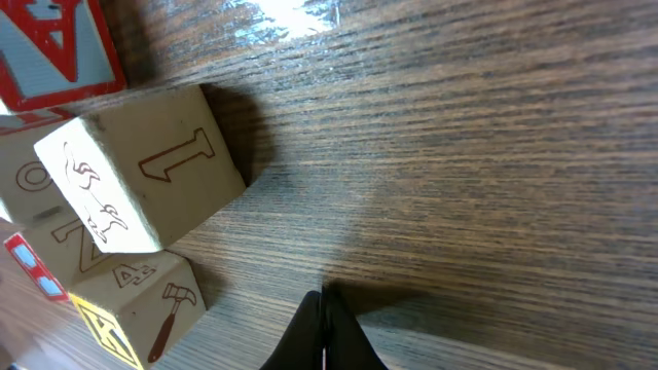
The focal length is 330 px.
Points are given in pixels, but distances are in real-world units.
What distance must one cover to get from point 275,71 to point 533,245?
0.06 m

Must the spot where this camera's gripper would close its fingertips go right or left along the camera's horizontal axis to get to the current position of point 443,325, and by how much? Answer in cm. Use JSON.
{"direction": "right", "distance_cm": 2.9}

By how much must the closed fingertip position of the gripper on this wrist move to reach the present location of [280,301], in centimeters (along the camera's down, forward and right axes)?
(0.4, 1.4, -1.5)

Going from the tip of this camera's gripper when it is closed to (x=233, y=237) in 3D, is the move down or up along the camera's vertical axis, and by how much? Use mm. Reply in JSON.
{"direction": "up", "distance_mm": 18}

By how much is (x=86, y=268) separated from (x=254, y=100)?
0.10 m

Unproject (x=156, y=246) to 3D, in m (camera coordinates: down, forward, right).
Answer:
(0.013, 0.069, -0.035)

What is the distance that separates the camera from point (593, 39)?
45 mm

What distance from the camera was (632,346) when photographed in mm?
61

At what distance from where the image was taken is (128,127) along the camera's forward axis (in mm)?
66

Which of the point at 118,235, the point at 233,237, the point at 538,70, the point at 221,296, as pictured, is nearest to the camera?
the point at 538,70

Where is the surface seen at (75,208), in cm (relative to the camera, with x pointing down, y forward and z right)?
(0.6, 7.9, -6.0)

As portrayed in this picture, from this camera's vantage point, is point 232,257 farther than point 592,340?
Yes

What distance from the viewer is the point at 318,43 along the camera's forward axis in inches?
2.51

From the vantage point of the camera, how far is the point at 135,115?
0.07m

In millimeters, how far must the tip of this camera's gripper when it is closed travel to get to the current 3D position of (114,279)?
79

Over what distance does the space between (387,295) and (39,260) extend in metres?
0.12

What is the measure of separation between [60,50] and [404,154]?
0.09 metres

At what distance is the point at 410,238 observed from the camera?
0.242 ft

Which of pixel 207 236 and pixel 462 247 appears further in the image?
pixel 207 236

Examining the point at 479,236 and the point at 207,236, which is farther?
the point at 207,236

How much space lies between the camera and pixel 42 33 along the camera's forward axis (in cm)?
7.6

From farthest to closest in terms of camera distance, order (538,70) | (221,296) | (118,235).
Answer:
1. (221,296)
2. (118,235)
3. (538,70)

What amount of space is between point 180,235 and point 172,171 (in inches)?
0.56

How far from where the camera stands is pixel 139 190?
66 mm

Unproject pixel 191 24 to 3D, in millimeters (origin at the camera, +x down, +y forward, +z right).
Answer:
(-37, 76, -31)

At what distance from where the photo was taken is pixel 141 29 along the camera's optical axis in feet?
0.28

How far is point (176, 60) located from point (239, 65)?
2.0 centimetres
